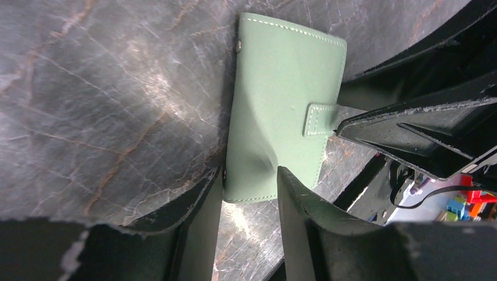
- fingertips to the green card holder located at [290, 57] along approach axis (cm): 4.5
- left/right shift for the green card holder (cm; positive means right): 2.4
